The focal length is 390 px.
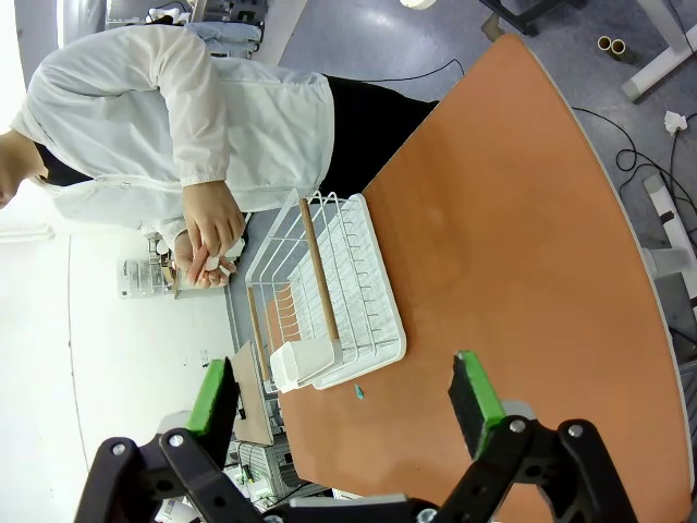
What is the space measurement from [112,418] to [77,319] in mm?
1311

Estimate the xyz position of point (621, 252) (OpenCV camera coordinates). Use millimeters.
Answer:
(273, -17, 329)

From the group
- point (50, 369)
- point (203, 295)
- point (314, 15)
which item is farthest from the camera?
point (203, 295)

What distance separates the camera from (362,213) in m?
0.695

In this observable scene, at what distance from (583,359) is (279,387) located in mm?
611

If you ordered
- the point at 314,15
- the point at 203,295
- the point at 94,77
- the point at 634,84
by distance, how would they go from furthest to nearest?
the point at 203,295 → the point at 314,15 → the point at 634,84 → the point at 94,77

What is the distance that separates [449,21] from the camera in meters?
1.385

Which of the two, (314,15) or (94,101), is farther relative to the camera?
(314,15)

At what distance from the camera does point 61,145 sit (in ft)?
1.706

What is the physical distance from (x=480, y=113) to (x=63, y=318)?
5205 mm

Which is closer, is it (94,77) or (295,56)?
(94,77)

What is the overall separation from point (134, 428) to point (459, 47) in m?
4.946

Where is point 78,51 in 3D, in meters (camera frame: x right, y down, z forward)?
(-0.444, -0.357, 0.465)

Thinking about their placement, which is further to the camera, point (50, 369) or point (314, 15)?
point (50, 369)

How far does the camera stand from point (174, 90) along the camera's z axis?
20.18 inches

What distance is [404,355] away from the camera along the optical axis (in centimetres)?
62.9

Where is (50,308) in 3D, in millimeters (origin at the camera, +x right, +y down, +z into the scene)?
(-3753, 502, 3929)

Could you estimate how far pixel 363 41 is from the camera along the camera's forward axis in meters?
1.974

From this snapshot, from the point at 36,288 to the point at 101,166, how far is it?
192.81 inches

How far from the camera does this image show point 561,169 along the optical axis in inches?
15.15

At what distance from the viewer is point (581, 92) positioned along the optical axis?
3.342 ft

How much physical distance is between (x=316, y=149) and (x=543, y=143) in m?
0.454

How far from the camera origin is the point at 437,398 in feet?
1.931
